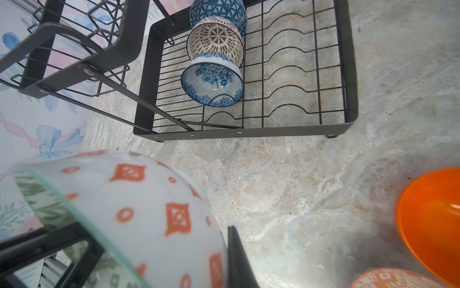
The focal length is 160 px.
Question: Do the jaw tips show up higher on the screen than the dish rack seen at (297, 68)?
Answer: Nope

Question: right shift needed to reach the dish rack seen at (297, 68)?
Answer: Yep

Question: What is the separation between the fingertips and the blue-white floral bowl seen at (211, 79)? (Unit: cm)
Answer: 30.3cm

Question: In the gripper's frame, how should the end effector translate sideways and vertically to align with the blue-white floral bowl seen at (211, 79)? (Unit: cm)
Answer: 0.9cm to the left / 4.9cm up

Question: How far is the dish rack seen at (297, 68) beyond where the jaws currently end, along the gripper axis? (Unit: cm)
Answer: 25.2cm

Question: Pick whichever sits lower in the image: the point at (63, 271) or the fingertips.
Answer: The point at (63, 271)

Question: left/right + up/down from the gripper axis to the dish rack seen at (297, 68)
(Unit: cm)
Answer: 14.8cm to the right / 7.2cm up

